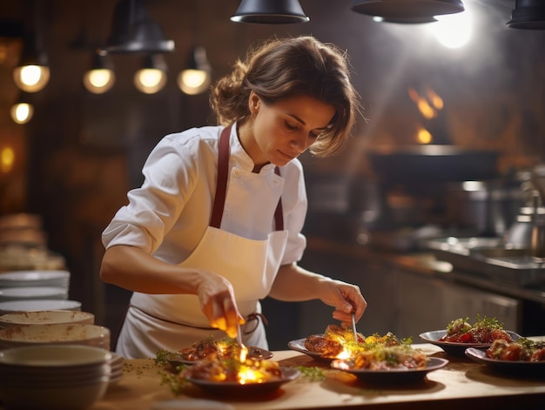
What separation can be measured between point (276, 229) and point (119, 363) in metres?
1.03

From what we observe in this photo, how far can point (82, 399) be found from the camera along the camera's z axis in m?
1.84

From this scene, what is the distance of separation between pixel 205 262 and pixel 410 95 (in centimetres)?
497

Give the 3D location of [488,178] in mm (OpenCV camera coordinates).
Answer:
(1705, -213, 6340)

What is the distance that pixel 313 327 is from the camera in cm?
592

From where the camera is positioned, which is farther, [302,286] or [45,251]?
[45,251]

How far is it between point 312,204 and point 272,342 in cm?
198

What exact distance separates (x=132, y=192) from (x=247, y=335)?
791 millimetres

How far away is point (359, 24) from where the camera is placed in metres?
7.36

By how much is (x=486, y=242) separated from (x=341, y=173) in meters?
2.88

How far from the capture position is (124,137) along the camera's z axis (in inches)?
356

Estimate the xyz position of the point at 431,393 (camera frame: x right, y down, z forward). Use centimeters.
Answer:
(41, 49, 209)

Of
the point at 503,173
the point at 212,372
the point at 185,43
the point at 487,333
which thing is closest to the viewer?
the point at 212,372

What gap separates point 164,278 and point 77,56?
751cm

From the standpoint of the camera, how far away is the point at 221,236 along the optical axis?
2.82 meters

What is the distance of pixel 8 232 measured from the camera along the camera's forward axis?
7.69 metres

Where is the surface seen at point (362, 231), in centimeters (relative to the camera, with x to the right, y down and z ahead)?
(72, 21, 640)

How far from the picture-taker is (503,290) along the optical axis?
4.02 meters

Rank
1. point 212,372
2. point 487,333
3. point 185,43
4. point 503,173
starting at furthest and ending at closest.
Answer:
point 185,43 → point 503,173 → point 487,333 → point 212,372

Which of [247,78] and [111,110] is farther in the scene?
[111,110]

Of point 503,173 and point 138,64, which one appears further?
point 138,64

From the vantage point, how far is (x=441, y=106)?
7.24m

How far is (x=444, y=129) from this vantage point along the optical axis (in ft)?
24.0
